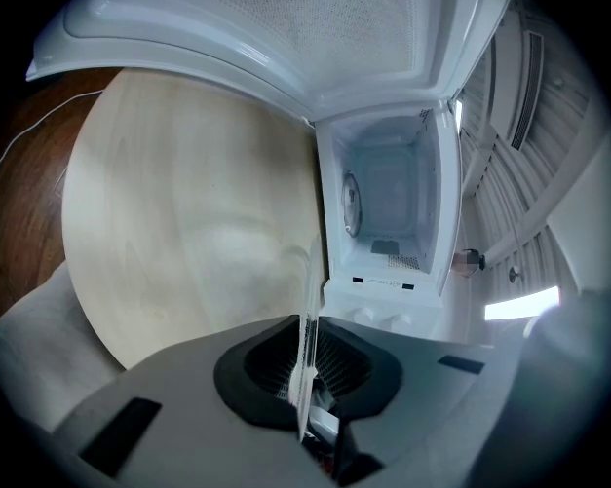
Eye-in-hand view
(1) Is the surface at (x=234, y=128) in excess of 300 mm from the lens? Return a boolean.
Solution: False
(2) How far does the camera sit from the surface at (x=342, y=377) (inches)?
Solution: 2.7
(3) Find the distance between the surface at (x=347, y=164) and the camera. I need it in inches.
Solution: 13.9
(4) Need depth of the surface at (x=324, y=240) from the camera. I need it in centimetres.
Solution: 34.3
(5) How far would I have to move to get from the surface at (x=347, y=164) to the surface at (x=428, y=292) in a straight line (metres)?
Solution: 0.351
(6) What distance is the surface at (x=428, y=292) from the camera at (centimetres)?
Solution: 22.5
